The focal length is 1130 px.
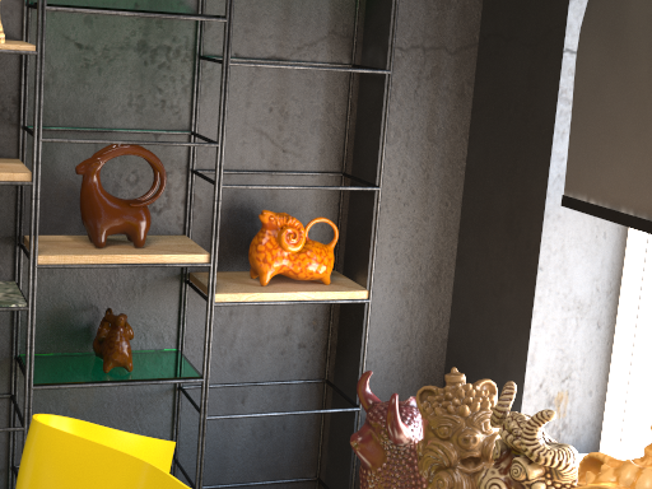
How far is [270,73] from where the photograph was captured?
132 inches

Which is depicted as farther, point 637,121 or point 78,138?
point 78,138

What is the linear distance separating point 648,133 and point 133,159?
143cm

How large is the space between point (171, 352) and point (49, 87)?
872 millimetres

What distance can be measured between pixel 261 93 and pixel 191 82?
0.22 meters

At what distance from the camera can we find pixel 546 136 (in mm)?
3078

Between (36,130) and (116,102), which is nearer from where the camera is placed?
(36,130)

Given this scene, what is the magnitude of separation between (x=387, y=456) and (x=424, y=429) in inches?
7.6

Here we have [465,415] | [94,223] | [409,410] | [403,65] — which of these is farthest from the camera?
[403,65]

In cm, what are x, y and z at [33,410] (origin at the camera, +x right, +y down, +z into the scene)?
(-86, 49, 329)

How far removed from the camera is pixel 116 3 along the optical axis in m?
3.13

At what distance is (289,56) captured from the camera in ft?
11.0

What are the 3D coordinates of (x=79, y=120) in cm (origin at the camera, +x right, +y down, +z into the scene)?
(-70, -35, 316)

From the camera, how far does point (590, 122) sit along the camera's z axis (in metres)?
2.90

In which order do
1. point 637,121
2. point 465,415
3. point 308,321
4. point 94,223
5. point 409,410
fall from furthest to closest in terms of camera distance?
point 308,321
point 94,223
point 637,121
point 409,410
point 465,415

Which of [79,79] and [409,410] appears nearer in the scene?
[409,410]

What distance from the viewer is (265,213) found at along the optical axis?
3275 mm

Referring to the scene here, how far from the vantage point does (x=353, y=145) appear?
3513mm

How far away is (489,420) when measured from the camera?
2.27 meters

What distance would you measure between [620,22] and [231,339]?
1.49 meters

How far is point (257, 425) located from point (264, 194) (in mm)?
749

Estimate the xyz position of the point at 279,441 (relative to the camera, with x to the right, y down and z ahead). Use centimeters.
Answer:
(-15, 63, 364)

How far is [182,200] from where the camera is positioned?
131 inches
